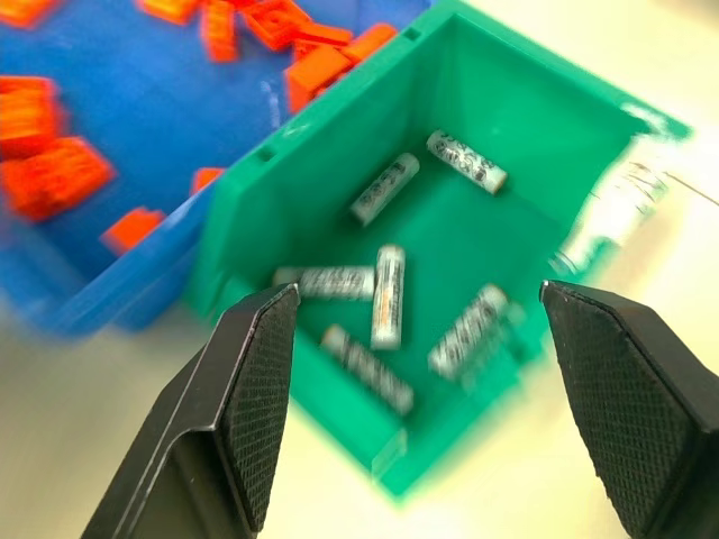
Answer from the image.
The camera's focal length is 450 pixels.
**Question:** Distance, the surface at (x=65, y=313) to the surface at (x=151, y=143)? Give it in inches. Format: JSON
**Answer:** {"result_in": 5.8}

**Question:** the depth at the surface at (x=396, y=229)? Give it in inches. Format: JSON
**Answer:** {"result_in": 9.6}

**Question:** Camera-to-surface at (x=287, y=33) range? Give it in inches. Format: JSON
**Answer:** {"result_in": 11.2}

